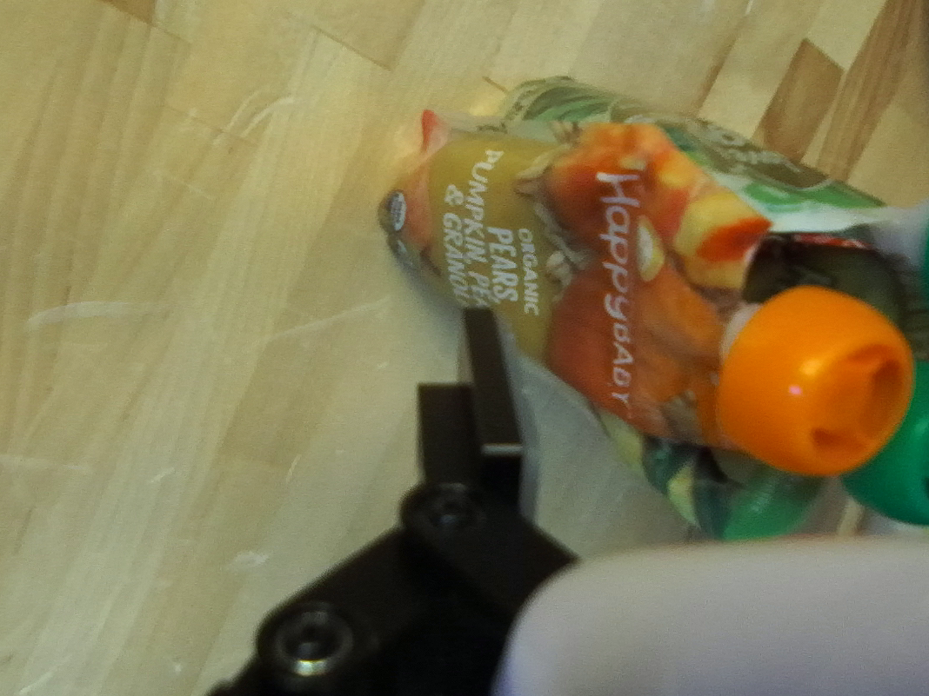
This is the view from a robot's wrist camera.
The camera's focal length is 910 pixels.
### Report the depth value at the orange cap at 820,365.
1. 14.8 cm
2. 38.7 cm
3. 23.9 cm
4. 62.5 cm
1

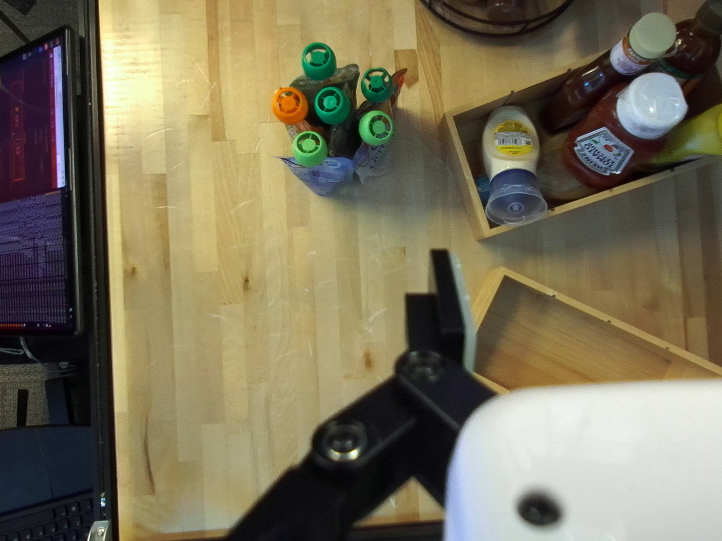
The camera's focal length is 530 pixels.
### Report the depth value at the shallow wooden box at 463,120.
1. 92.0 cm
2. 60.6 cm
2

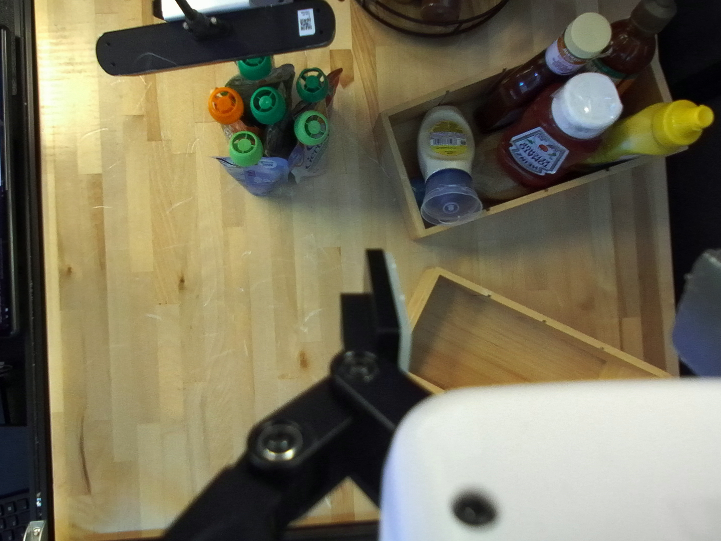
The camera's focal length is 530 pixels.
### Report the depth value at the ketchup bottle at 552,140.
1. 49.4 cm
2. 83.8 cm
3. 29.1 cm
1

